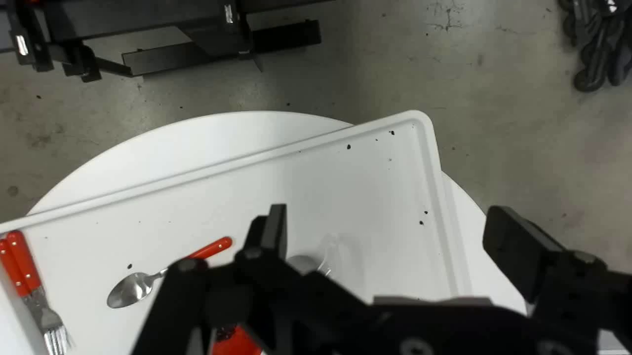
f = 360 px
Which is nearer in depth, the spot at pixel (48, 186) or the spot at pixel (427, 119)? The spot at pixel (427, 119) is the nearer one.
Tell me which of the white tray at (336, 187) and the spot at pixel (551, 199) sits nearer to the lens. Closer: the white tray at (336, 187)
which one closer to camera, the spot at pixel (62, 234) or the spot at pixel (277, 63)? It's the spot at pixel (62, 234).
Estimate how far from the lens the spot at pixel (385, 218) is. Roughly 0.56 meters from the viewpoint.
